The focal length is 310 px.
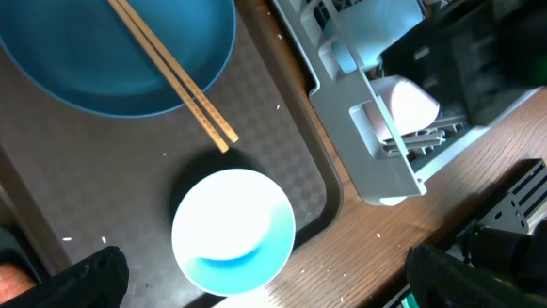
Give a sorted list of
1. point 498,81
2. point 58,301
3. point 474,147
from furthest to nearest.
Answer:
point 474,147, point 498,81, point 58,301

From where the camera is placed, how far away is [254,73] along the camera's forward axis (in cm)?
35.7

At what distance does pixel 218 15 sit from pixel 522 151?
533 millimetres

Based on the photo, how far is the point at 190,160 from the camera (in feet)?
1.073

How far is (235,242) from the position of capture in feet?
1.106

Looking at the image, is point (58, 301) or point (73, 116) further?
point (73, 116)

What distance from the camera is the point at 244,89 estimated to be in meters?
0.351

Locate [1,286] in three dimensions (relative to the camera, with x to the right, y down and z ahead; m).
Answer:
(-0.225, 0.110, 0.244)

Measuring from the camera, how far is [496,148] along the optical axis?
497mm

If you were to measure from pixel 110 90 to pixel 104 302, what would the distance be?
10.55 inches

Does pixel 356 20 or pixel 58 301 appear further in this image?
pixel 356 20

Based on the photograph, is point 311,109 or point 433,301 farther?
point 311,109

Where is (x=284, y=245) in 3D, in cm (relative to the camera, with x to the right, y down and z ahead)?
(1.1, 9.4, 31.7)

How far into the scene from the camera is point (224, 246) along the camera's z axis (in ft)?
1.091

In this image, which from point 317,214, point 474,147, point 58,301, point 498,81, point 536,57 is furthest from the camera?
point 474,147

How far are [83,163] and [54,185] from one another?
1.26 inches

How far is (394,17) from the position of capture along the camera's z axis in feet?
0.941

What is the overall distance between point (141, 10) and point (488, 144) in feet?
1.734

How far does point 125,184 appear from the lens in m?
0.304

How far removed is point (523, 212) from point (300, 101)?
40.0 centimetres

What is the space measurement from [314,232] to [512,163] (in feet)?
1.238

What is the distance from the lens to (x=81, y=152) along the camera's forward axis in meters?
0.292

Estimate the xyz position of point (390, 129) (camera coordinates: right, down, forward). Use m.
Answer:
(0.112, -0.024, 0.297)
